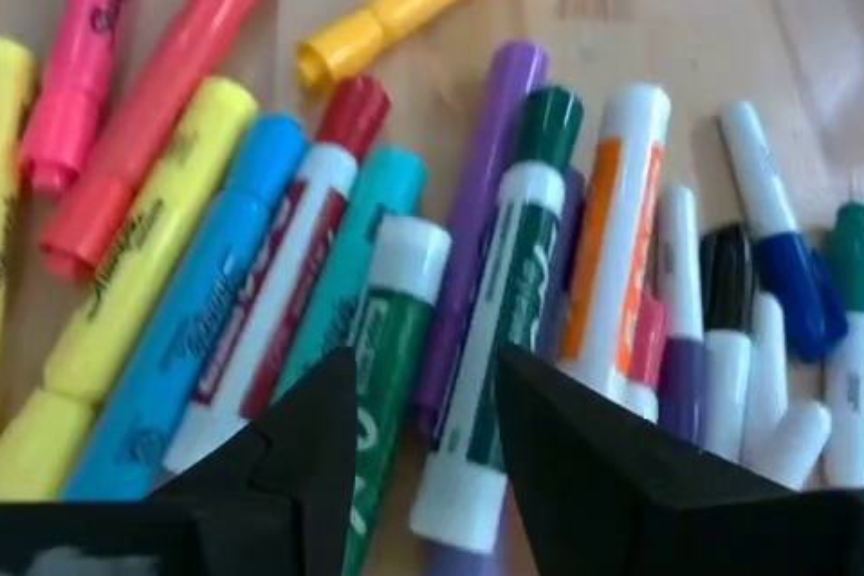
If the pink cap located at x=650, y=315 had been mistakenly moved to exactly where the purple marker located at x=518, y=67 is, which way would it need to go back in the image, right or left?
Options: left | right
right
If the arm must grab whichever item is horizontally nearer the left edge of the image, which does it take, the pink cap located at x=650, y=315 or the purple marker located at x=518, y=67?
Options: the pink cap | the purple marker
the purple marker
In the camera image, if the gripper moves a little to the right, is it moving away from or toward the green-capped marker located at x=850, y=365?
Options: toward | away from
toward
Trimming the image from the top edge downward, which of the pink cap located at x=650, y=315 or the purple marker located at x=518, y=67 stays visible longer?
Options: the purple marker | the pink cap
the pink cap
